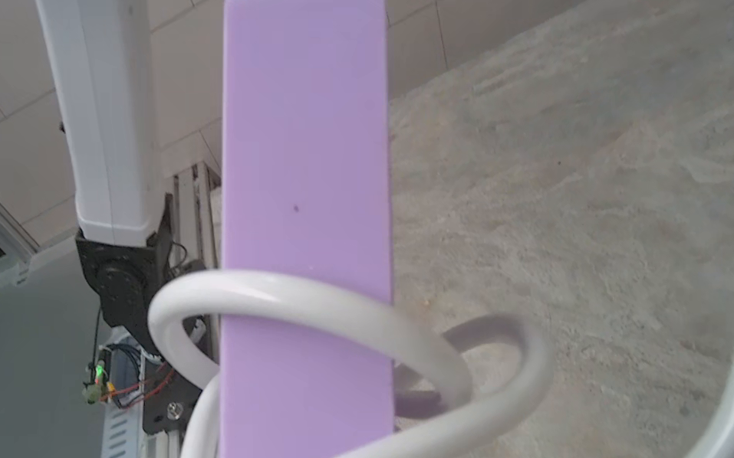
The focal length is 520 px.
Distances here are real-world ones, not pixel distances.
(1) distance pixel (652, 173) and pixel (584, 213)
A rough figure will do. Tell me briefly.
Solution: 6 cm
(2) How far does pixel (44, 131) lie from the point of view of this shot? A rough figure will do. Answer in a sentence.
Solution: That's 68 cm.
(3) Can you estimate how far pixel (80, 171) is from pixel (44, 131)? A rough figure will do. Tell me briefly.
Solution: Roughly 45 cm in a straight line.
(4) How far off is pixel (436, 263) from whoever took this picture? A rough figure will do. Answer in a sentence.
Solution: The camera is 48 cm from pixel (436, 263).
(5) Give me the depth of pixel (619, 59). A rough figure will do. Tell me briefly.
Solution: Maybe 62 cm.
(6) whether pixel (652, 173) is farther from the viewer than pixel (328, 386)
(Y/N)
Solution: Y
